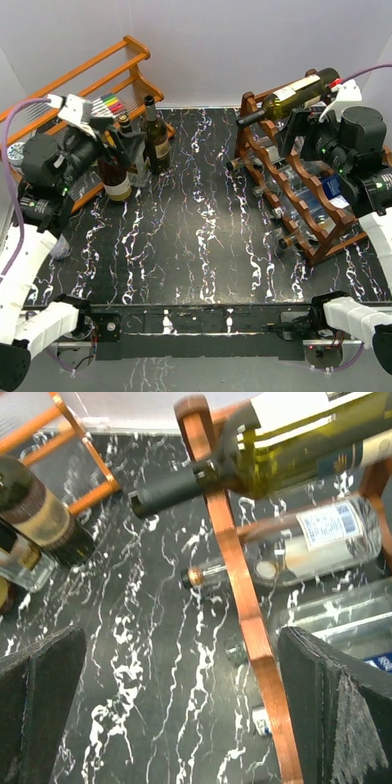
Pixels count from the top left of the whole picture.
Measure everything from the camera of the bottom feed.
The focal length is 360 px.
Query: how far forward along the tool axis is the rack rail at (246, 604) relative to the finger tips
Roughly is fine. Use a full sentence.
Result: The approach depth from the fingertips to the rack rail at (246, 604) is about 7 cm.
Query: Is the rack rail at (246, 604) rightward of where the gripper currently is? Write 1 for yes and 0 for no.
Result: 1
